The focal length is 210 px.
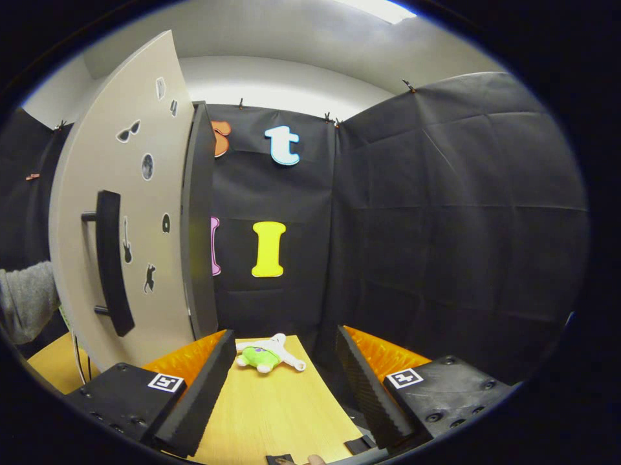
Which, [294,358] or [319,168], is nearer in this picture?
[294,358]

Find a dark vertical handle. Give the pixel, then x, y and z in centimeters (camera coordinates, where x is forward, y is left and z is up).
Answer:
[112, 258], at (10.9, 15.7, -2.2)

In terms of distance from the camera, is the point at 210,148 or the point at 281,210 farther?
the point at 281,210

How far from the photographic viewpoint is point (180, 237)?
0.38 metres

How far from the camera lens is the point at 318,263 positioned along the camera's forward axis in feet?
3.48

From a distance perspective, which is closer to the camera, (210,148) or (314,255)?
(210,148)

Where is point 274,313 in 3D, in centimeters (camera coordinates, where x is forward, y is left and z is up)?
(97.4, 17.3, -46.9)

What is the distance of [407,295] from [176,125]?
0.89 meters

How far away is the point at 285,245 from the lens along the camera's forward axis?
99.1 centimetres

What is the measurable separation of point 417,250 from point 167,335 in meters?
0.77

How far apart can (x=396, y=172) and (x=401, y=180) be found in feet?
0.15

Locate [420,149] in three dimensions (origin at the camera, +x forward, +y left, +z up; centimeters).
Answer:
(67.1, -44.0, 36.3)

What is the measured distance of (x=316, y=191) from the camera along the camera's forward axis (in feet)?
3.46

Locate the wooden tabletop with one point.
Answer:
(268, 407)

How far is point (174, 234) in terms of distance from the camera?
348mm

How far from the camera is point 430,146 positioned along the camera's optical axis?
63.3 centimetres

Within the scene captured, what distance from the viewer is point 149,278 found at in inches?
8.90

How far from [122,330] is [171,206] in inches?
11.44

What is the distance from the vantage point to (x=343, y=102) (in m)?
1.17
